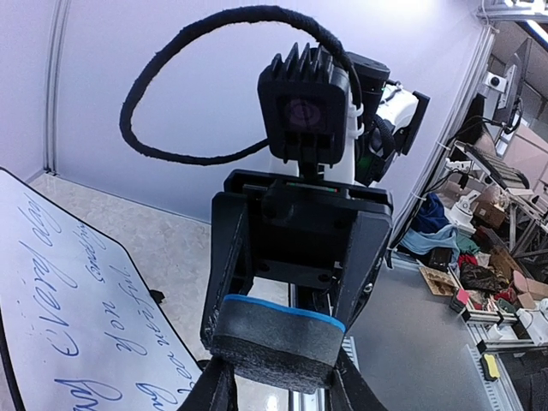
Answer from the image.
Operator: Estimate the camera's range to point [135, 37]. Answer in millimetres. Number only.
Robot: 571
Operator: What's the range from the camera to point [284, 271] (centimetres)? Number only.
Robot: 18.5
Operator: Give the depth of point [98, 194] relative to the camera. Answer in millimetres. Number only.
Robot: 671
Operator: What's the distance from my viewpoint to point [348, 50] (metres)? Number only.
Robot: 0.583
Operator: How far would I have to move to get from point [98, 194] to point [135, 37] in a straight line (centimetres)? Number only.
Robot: 39.3
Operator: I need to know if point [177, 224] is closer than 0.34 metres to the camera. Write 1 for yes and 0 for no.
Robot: 0
